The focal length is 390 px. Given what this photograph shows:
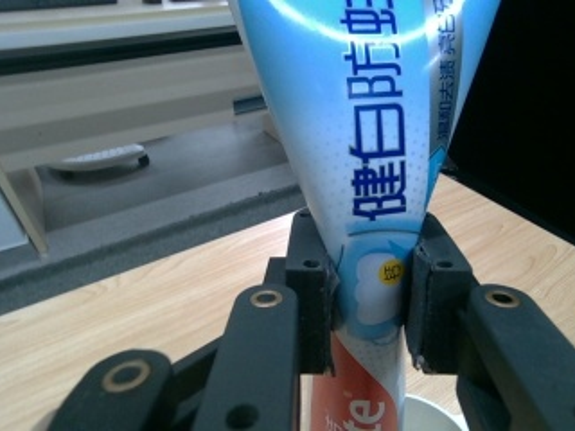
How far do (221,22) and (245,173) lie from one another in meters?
0.71

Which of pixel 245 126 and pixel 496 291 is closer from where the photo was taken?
pixel 496 291

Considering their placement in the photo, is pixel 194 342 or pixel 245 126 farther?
pixel 245 126

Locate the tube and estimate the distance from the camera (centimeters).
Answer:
(372,151), 7.0 centimeters

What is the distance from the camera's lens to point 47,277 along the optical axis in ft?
4.64

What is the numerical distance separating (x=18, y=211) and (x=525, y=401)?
64.47 inches

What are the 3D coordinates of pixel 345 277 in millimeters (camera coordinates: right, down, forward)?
(12, 13, 79)

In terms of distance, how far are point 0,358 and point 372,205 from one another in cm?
43.4

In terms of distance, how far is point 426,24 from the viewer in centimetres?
6.6

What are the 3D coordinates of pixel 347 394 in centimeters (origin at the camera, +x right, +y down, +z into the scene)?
(1.3, 4.0, 8.5)

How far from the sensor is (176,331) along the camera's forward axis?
1.276 feet

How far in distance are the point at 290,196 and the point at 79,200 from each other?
91.3 centimetres

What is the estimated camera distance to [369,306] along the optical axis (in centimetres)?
7.9

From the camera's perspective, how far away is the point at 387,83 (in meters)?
0.07

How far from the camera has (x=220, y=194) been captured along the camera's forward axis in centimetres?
174.6

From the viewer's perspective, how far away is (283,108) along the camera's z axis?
0.07 metres

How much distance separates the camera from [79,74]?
1.26m

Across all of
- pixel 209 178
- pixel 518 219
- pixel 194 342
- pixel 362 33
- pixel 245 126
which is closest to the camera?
pixel 362 33
